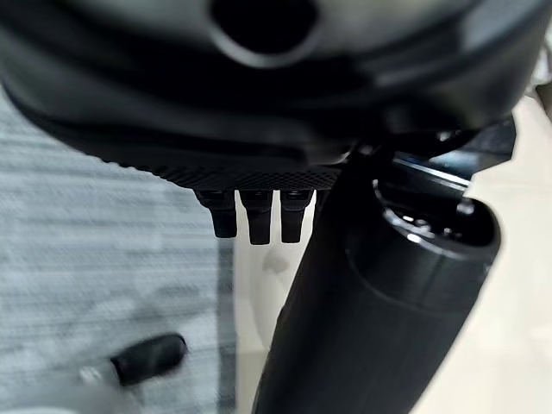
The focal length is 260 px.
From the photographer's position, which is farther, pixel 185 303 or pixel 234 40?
pixel 185 303

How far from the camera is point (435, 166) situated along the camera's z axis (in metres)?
0.067

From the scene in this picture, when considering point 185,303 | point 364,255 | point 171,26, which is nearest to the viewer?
point 171,26

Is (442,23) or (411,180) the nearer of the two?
(442,23)

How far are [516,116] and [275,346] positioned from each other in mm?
445

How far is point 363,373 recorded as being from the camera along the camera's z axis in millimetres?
81

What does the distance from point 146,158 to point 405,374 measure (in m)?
0.098

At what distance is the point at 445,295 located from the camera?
65 mm

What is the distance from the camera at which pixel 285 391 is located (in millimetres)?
95

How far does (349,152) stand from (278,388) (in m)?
0.089

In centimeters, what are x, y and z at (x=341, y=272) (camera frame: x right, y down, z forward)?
(1.4, 1.5, 7.1)

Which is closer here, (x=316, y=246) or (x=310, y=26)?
(x=310, y=26)

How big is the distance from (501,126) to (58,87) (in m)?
0.104

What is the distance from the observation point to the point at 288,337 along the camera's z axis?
9.4 centimetres

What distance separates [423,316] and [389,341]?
12 millimetres

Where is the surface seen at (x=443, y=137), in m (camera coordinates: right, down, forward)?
(0.038, -0.019, 0.064)

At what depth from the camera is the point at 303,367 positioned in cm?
8.9

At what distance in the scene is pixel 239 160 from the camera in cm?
7.0

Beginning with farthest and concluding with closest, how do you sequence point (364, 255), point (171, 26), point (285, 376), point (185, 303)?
1. point (185, 303)
2. point (285, 376)
3. point (364, 255)
4. point (171, 26)

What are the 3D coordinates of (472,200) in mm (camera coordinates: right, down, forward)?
(51, -5, 73)

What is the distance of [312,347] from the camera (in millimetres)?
85

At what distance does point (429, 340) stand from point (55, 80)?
109 millimetres

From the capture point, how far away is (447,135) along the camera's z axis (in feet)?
0.208
